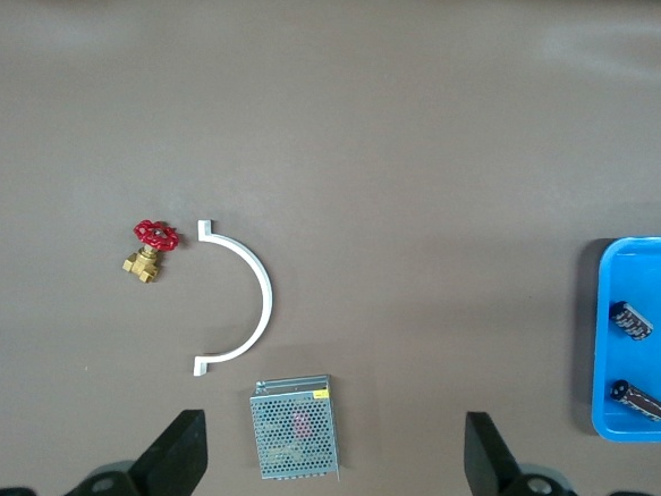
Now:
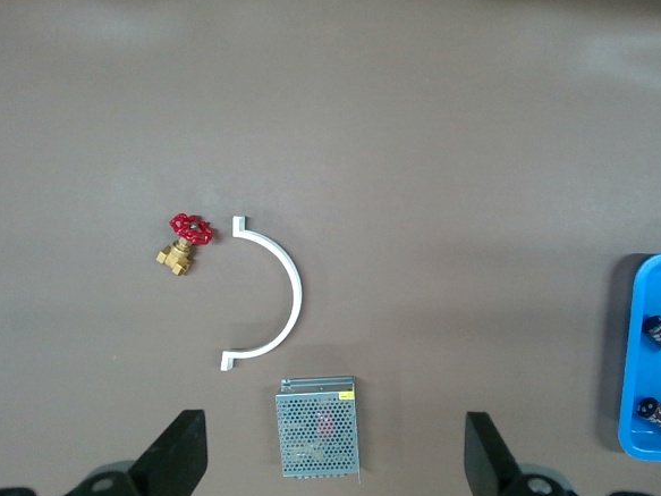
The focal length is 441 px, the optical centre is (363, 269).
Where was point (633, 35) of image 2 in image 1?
[586, 24]
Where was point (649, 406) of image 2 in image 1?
[620, 389]
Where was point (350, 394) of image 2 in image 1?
[325, 392]
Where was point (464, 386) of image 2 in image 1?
[438, 379]
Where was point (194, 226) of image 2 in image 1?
[159, 232]
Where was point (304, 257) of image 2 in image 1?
[272, 258]
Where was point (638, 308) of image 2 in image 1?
[605, 292]
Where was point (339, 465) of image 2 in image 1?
[317, 464]
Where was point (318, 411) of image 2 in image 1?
[293, 411]
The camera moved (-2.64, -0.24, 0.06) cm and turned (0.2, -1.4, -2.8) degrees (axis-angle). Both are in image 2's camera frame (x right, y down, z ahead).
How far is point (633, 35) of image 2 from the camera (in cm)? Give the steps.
In image 1: (586, 24)
Lens distortion: small
Corrected for the turn = (586, 24) rotated by (-0.2, 1.4, 2.8) degrees = (611, 34)
Parallax in x = 611 - 633 = -22 px
Pixels from centre = 611 - 363 = 248 px
Depth = (focal length × move right - pixels from centre × move ahead) / parallax = (441 × (-2.64) - 248 × 0.06) / (-22) = (-1164.24 - 14.88) / (-22) = -1179.12 / (-22) = 53.6 cm
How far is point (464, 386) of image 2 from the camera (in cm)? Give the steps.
In image 1: (438, 379)
Lens distortion: small
Corrected for the turn = (438, 379) rotated by (-0.2, 1.4, 2.8) degrees = (444, 385)
Parallax in x = 444 - 464 = -20 px
Pixels from centre = 444 - 363 = 81 px
Depth = (focal length × move right - pixels from centre × move ahead) / parallax = (441 × (-2.64) - 81 × 0.06) / (-20) = (-1164.24 - 4.86) / (-20) = -1169.1 / (-20) = 58.5 cm
